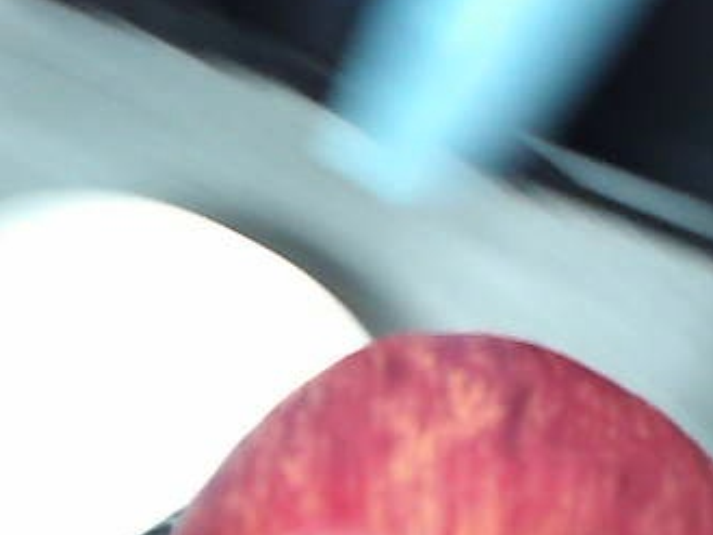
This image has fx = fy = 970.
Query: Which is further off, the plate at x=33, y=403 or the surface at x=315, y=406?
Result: My answer is the plate at x=33, y=403.
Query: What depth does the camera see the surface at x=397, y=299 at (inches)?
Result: It's roughly 12.7 in from the lens.
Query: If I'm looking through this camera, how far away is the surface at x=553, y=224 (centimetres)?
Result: Close to 31.3 cm.
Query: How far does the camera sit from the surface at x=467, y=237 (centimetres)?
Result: Maybe 32.1 cm.
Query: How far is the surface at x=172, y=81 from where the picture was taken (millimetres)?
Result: 367 mm or so.
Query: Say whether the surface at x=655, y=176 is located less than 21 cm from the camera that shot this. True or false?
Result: false
